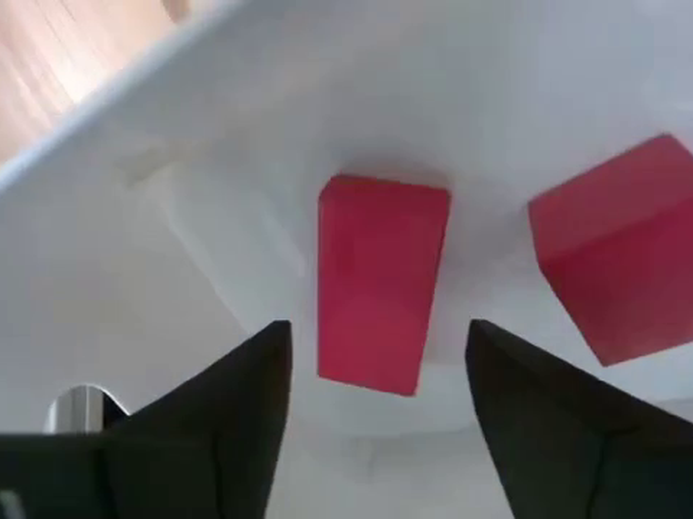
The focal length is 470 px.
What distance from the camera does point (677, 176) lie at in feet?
0.285

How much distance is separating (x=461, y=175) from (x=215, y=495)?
0.087 meters

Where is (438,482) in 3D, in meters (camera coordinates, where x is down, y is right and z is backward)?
(0.068, 0.028, -0.142)

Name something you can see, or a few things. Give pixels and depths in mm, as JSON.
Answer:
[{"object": "red chunk", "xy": [651, 270], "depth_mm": 87}, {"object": "red bar", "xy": [381, 283], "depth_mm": 115}]

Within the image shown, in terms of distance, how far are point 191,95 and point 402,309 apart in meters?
0.079

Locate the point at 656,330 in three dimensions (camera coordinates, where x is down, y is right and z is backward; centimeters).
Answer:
(1.4, 6.1, -9.2)

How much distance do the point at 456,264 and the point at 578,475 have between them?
0.226ft

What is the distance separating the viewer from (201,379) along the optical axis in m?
0.074

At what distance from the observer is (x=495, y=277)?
0.419 ft

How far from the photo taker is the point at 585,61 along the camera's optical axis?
0.095 metres

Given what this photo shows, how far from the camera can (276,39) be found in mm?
110

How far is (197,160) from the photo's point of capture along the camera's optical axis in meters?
0.132

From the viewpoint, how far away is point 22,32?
12.6 cm

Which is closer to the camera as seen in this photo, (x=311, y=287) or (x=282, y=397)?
(x=282, y=397)

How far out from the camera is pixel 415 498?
0.457 ft

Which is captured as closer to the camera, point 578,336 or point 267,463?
point 267,463

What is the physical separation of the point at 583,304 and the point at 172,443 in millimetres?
80

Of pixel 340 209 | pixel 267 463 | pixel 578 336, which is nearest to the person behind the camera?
pixel 267 463
